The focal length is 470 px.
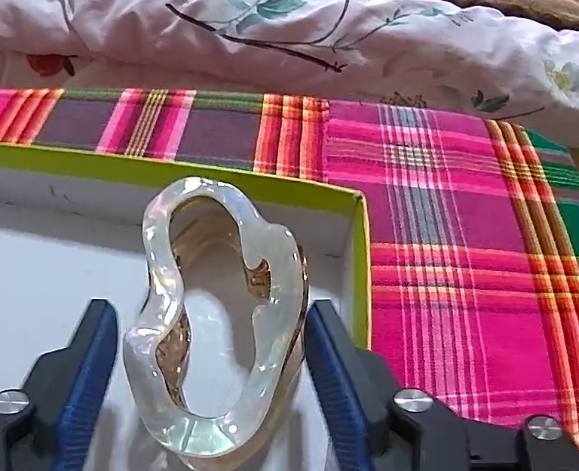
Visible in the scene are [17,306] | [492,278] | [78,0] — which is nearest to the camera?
[17,306]

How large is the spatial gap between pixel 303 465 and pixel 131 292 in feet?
0.28

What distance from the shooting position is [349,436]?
7.6 centimetres

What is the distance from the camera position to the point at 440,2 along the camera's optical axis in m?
0.46

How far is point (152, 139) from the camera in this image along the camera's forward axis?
0.21 m

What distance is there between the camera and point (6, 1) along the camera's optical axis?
16.39 inches

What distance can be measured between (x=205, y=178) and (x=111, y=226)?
0.05m

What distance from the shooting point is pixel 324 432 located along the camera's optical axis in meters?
0.14

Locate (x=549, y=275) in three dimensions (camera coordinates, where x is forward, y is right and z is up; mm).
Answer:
(186, 119, -20)

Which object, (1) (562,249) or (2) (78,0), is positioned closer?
(1) (562,249)

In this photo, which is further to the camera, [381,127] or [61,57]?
[61,57]

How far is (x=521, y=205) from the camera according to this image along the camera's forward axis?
211 millimetres

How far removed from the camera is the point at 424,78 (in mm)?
454

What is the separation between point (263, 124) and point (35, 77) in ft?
1.34

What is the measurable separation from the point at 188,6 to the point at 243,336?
39.0cm

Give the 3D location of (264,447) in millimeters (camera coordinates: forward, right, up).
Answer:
(131, -6, -65)

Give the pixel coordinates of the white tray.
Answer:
[30, 354]

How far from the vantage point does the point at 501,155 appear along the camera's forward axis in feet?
0.76
